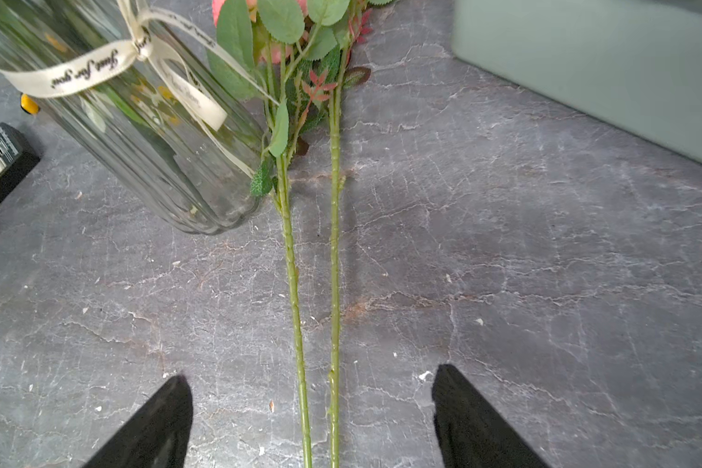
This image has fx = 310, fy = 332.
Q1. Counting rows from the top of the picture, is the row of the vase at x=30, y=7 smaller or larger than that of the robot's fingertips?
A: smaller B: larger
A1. A

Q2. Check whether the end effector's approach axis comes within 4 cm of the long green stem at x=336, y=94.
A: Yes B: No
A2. B

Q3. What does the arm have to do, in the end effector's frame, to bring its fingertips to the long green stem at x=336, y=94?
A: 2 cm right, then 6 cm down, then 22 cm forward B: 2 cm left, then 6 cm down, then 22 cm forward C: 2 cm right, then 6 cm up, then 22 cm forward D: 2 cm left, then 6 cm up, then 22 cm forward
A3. C

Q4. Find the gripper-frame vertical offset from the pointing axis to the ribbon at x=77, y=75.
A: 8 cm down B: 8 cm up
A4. B

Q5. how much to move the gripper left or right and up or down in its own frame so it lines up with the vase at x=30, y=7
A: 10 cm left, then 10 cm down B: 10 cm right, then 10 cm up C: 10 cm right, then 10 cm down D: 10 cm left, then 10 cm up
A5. D

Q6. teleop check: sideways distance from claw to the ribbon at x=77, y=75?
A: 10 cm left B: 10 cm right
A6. A

